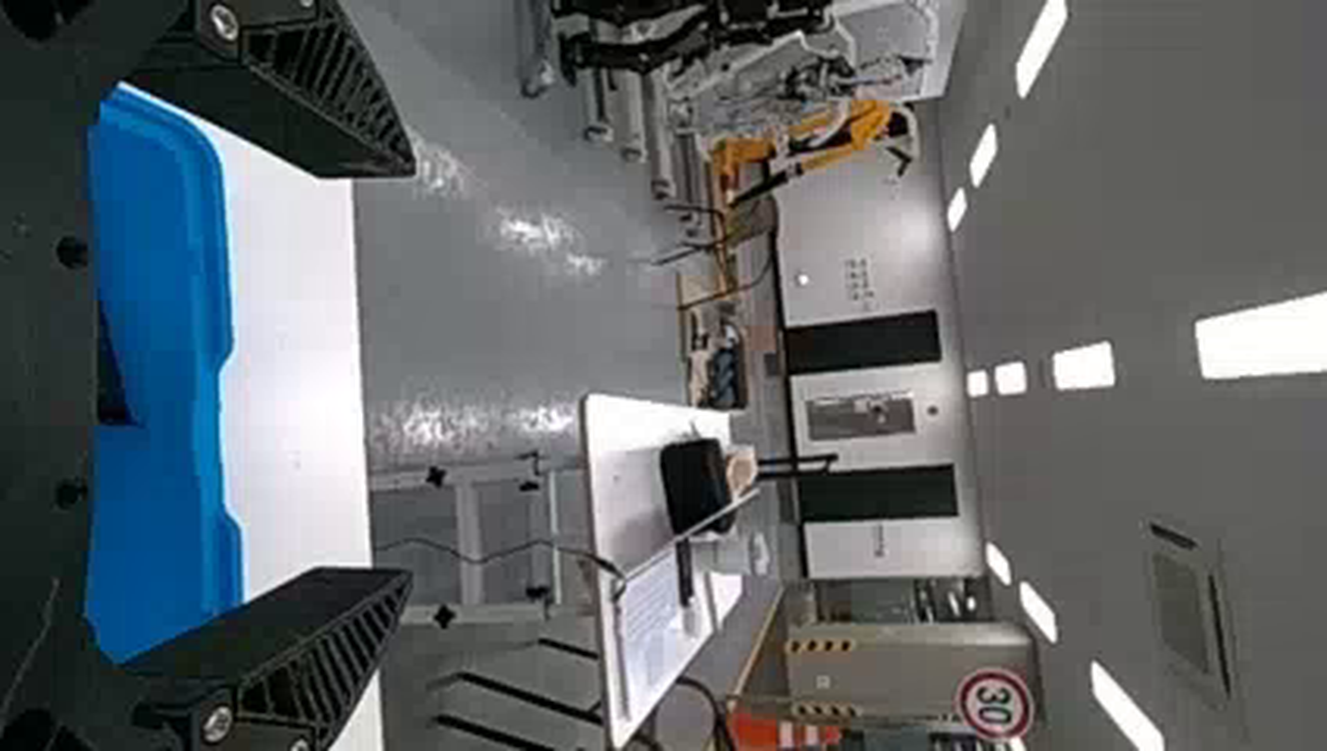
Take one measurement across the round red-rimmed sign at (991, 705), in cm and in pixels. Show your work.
Physical span ≈ 43.9 cm
Edge pixels: (959, 705), (1031, 705)
Apparent span = 1031 - 959 = 72 px
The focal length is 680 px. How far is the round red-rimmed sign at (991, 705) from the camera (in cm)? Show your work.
Distance from the camera = focal length × physical span / apparent span = 680 × 43.9 / 72 = 414.6 cm
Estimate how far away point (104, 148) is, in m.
0.330
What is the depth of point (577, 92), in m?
3.263
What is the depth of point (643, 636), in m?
1.258
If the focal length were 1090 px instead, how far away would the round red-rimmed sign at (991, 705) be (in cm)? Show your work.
Distance from the camera = focal length × physical span / apparent span = 1090 × 43.9 / 72 = 664.6 cm
